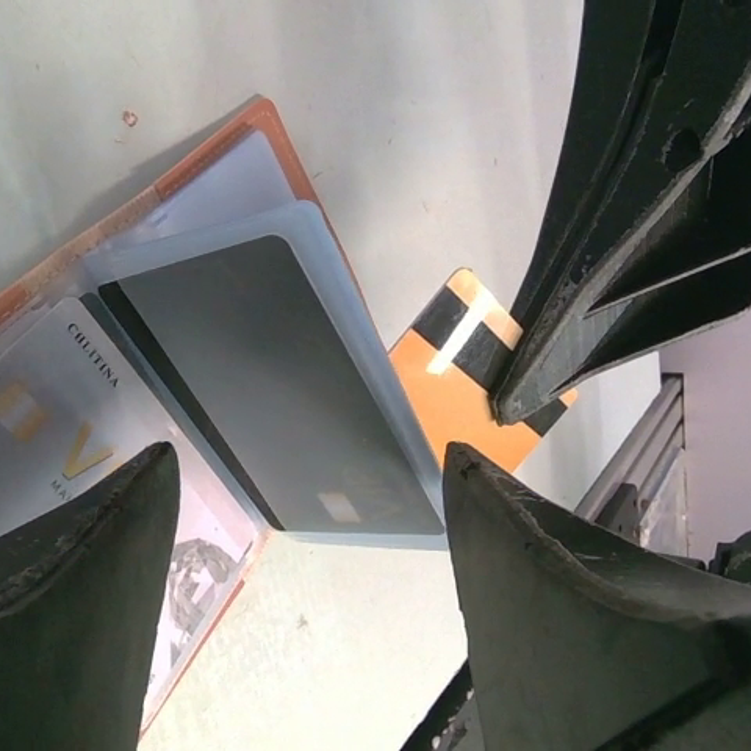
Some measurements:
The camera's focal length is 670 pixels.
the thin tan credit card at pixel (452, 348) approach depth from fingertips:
0.03 m
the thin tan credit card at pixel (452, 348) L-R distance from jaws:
Right 0.04 m
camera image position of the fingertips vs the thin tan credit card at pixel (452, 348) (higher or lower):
Lower
